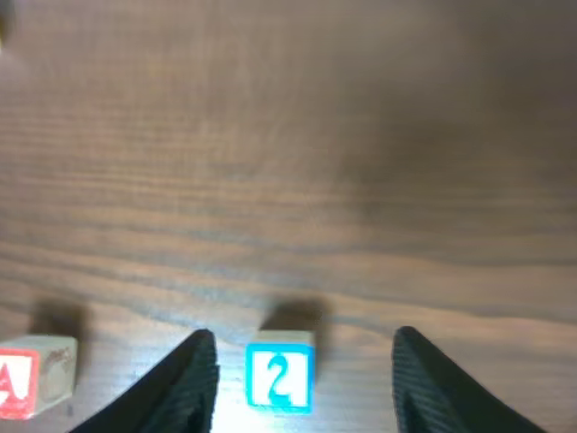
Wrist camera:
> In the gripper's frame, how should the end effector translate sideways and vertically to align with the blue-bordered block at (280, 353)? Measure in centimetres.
0.9 cm left, 5.7 cm down
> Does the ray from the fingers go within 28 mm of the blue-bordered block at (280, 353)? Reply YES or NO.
NO
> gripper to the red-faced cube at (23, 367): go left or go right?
Left
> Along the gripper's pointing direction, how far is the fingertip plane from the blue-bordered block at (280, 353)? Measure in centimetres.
6.0 cm
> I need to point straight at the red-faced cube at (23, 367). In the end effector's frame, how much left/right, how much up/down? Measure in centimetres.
12.9 cm left, 6.8 cm down
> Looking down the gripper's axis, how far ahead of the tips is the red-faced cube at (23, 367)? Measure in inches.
2.4 in
